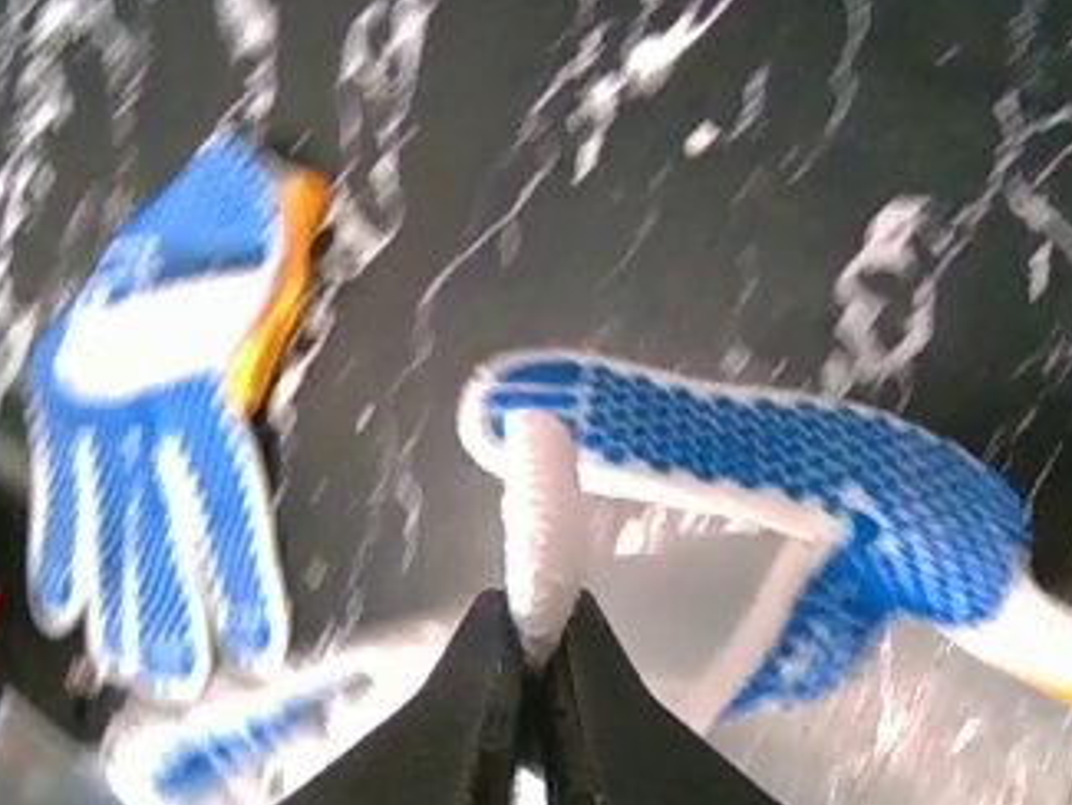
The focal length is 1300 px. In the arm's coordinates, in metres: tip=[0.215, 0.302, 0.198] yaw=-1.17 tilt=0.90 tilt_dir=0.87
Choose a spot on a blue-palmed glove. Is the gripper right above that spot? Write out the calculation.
Blue-palmed glove: pixel (776, 506)
Spot straight below the gripper: (785, 526)
Gap right in the image ≈ -0.001 m
Gap up in the image ≈ 0.004 m
Image right, in the arm's axes = (cos(yaw), sin(yaw)) = (cos(-1.17), sin(-1.17)) = (0.390, -0.921)
Image up, in the arm's axes = (-sin(yaw), cos(yaw)) = (0.921, 0.390)
Move = gap right * image right + gap up * image up = -0.001 * (0.390, -0.921) + 0.004 * (0.921, 0.390) = (0.003, 0.002) m
Goal = tip + move = (0.215, 0.302) + (0.003, 0.002) = (0.218, 0.304) m
Length of the move = sqrt(0.003^2 + 0.002^2) = 0.004 m
Lined up (within 0.02 m)? 0.004 < 0.02, so yes
